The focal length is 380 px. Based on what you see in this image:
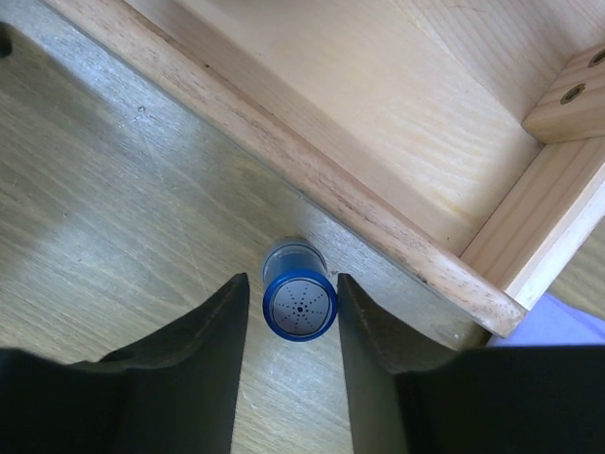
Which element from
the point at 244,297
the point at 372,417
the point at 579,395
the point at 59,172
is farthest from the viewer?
the point at 59,172

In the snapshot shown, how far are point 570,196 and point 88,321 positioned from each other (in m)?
0.233

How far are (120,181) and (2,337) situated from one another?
0.100 metres

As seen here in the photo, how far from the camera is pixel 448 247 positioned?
0.203 meters

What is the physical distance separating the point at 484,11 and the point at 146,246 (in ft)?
0.674

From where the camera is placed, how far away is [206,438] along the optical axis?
0.277 ft

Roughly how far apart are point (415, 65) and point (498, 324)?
127mm

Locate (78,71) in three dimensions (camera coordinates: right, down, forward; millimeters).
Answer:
(-106, -73, 181)

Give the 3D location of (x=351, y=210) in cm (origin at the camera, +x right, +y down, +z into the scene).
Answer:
(1.9, -0.6, 14.6)

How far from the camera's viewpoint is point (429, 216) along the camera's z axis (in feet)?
0.650

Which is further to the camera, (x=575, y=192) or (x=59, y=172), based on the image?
(x=59, y=172)

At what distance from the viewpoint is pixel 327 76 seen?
18.5 cm

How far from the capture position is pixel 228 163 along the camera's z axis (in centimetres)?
19.2

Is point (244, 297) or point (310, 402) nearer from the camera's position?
point (244, 297)

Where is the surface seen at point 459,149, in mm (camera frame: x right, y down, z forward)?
(80, -40, 195)

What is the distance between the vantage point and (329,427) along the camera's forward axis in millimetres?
213

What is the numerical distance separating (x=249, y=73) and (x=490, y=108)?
122 millimetres

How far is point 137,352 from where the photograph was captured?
7.6 cm

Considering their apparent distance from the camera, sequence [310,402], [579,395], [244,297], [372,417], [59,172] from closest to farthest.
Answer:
[579,395], [372,417], [244,297], [59,172], [310,402]

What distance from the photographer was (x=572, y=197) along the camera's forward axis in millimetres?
155

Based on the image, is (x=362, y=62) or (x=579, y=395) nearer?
(x=579, y=395)

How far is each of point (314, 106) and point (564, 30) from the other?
0.440 feet

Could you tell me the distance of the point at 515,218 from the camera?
0.178 m
